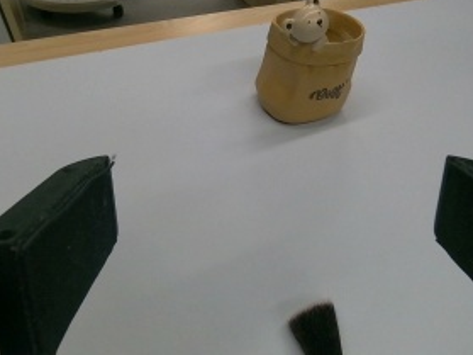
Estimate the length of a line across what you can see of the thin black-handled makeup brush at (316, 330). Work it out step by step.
Real size ≈ 2.4 cm
Edges: (293, 334), (337, 327)
Size in pixels = √((337 - 293)² + (334 - 327)²) = 45 px
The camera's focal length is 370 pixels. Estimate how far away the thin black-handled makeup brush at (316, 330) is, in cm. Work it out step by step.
Distance from the camera = focal length × real size / size in pixels = 370 × 2.4 / 45 = 19.7 cm
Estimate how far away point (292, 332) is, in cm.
19.7
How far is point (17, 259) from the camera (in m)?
0.057
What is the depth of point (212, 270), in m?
0.221
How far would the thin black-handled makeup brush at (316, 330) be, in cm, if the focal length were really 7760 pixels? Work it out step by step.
Distance from the camera = focal length × real size / size in pixels = 7760 × 2.4 / 45 = 413.9 cm
